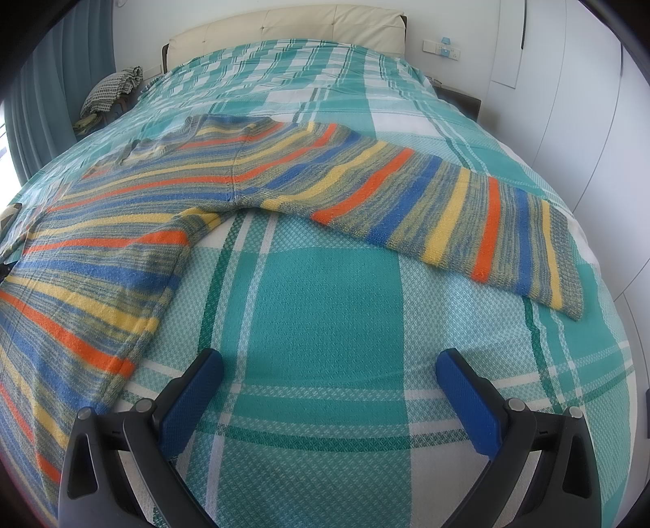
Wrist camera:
Question: From the camera's point of view, is the spot at (542, 291) or the spot at (234, 468) farther away? Tell me briefly.
Answer: The spot at (542, 291) is further away.

Question: What depth would a depth sensor at the camera report for the spot at (409, 219)? Tell me briefly.
Answer: Depth: 13.6 cm.

Question: depth from camera for the spot at (154, 299)
Tell me briefly.
Answer: Depth: 10.8 cm.

Question: Say which is nearer to the lens: the spot at (314, 457) or the spot at (292, 256). Tell me briefly.
Answer: The spot at (314, 457) is nearer.

Question: The spot at (532, 286) — depth? Tell me briefly.
Answer: That's 10.7 cm.

